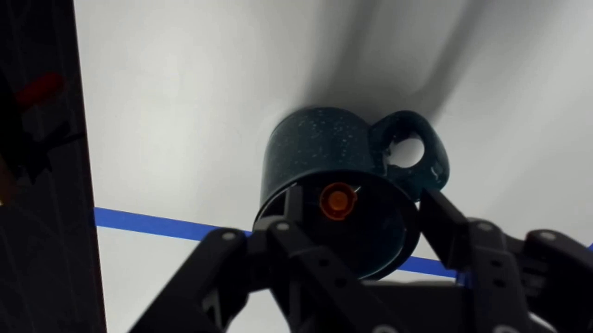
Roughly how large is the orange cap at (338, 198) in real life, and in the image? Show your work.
True size ≈ 2.0 cm
Endpoints: (324, 213), (350, 187)
Size in the image = sqrt((350 - 324)^2 + (213 - 187)^2) = 37 px
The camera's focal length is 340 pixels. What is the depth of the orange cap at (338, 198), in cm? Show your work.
Distance from the camera = focal length * true size / size in the image = 340 * 2.0 / 37 = 18.4 cm
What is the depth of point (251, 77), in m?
0.24
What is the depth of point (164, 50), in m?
0.23
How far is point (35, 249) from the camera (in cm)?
149.6
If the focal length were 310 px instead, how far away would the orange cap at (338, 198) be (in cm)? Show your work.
Distance from the camera = focal length * true size / size in the image = 310 * 2.0 / 37 = 16.8 cm
